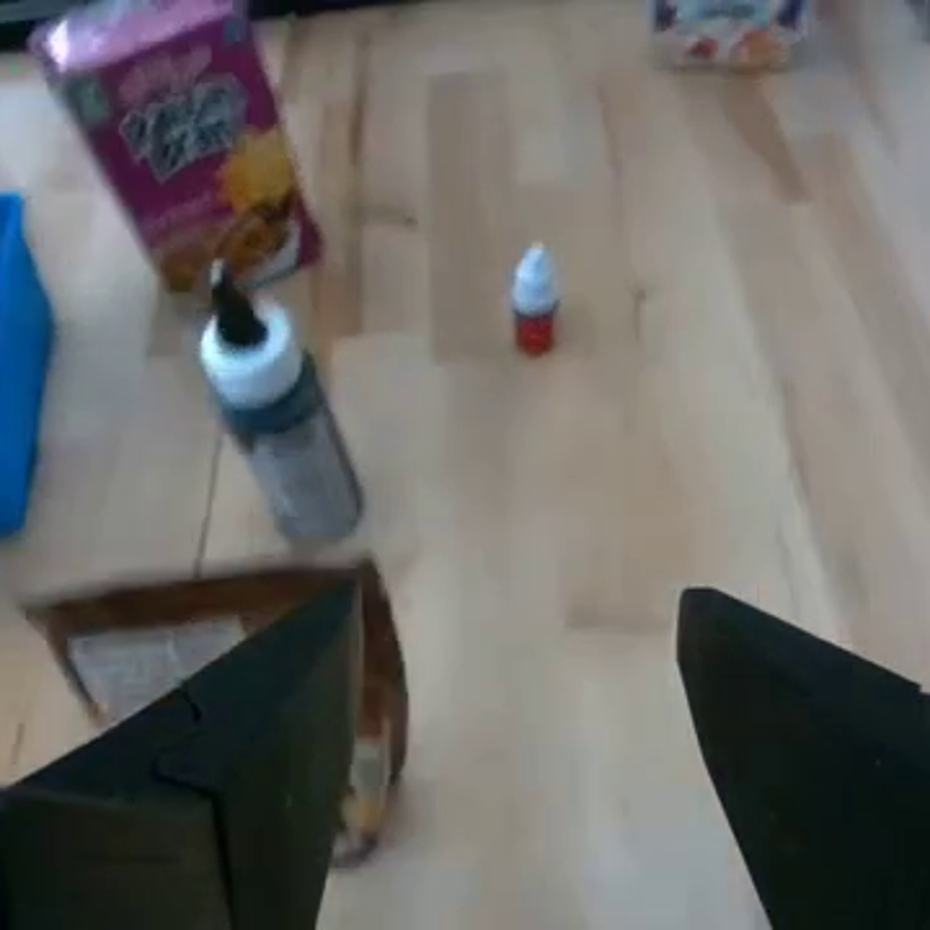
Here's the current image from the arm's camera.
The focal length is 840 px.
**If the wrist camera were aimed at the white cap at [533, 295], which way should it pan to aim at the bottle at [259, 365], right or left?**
left

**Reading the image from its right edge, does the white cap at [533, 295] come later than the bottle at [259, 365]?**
no

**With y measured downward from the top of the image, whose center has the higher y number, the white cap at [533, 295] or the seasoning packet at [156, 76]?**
the white cap

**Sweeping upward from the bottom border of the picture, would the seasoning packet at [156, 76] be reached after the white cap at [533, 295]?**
yes

